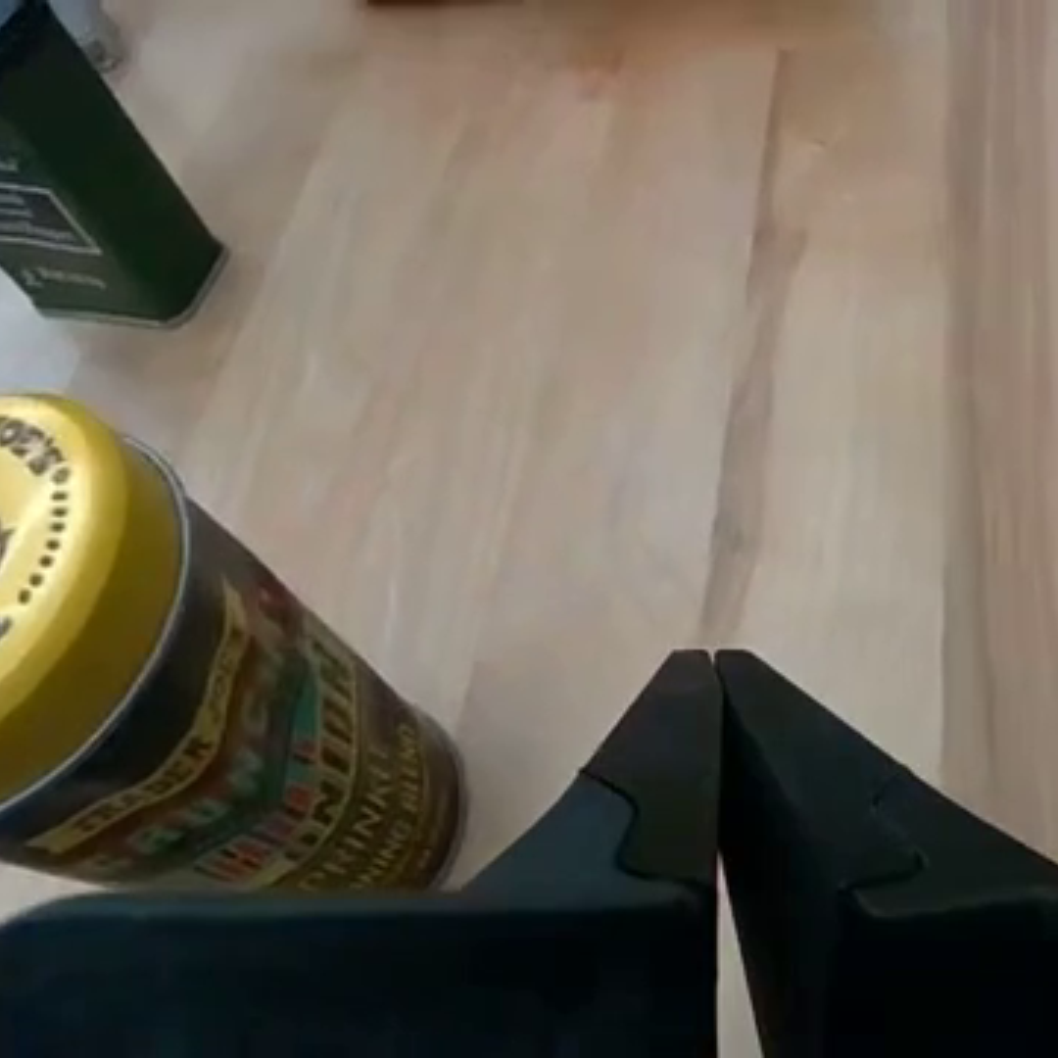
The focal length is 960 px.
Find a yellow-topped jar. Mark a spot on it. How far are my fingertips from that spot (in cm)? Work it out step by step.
Where the fingertips would meet: at (698, 703), depth ≈ 11.0 cm
Yellow-topped jar: at (30, 680), depth ≈ 9.0 cm
Forward = object depth - fingertip depth = 9.0 - 11.0 = -2.0 cm
Right of the fingertips ≈ -6.5 cm
Down from the fingertips ≈ -0.5 cm
Total distance = sqrt(forward^2 + right^2 + down^2) = sqrt((-2.0)^2 + (-6.5)^2 + (-0.5)^2) = 6.8 cm
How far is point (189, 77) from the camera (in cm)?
33.3
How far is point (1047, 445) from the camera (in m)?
0.200
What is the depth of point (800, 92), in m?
0.268
